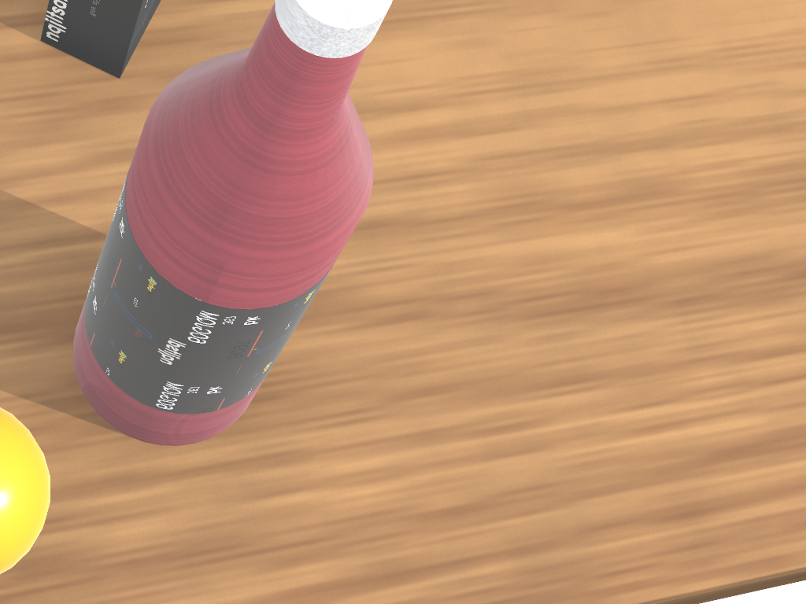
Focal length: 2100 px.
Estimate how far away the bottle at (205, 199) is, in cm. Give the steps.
Actual span ~ 7.5 cm
Endpoints: (128, 174), (343, 246)
Apparent span = sqrt((343 - 128)**2 + (246 - 174)**2) = 227 px
Distance = focal length * actual span / apparent span = 2100 * 7.5 / 227 = 69.4 cm
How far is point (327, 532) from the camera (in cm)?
83.2
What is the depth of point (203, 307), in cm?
69.5
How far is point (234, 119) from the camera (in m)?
0.627
